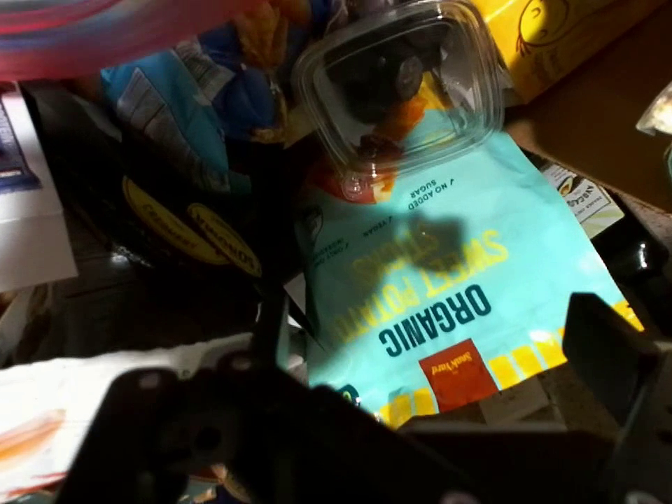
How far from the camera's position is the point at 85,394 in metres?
0.261

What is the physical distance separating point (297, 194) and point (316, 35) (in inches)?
4.93

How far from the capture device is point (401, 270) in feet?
1.243

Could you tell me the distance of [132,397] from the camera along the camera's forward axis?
0.331 ft

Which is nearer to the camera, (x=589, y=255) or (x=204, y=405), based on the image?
(x=204, y=405)

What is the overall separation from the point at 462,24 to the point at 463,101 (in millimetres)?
65

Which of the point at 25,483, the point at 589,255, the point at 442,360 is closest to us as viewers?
the point at 25,483

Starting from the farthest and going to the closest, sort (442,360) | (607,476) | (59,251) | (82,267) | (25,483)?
(82,267)
(442,360)
(25,483)
(59,251)
(607,476)

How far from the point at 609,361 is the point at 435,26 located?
0.813 feet

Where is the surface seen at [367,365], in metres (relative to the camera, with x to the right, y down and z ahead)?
(0.024, 0.088, 0.396)

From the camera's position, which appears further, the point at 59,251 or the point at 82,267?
the point at 82,267

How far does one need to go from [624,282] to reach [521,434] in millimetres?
437

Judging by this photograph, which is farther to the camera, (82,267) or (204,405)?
(82,267)

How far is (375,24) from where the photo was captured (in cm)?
31.2

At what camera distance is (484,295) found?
0.351 metres

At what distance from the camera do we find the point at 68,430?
274 millimetres

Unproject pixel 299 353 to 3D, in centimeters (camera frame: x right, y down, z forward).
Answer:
(-3.0, 8.2, 41.3)

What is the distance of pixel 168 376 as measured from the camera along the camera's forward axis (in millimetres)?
109

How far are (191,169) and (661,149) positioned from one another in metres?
0.295

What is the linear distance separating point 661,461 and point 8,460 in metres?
0.293

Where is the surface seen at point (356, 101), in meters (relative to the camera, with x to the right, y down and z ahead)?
(0.015, -0.110, 0.374)

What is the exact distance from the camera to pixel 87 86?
338 millimetres

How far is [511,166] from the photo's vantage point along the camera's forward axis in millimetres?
349
